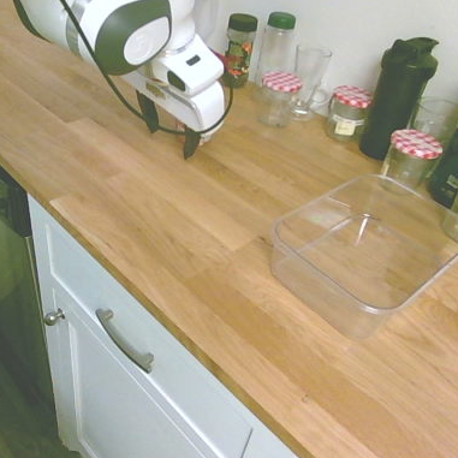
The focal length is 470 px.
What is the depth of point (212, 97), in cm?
62.0
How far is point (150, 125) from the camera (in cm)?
78.6
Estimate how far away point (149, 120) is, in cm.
77.6
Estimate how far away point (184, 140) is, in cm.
72.4
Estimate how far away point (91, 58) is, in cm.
50.7
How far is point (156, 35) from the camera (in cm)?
52.2
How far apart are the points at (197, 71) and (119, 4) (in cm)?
14.6
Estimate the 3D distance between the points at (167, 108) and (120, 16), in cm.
21.8
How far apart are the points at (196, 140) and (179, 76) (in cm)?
15.0
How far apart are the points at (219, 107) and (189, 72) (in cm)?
6.8
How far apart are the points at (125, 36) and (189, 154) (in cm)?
28.3
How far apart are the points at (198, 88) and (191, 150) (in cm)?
16.1
